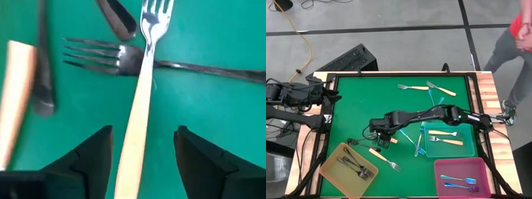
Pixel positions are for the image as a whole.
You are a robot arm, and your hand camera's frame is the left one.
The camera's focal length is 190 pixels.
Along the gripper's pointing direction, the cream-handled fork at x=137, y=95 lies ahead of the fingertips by 5cm.
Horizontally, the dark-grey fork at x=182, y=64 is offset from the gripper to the right.
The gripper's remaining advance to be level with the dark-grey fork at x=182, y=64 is 6cm.
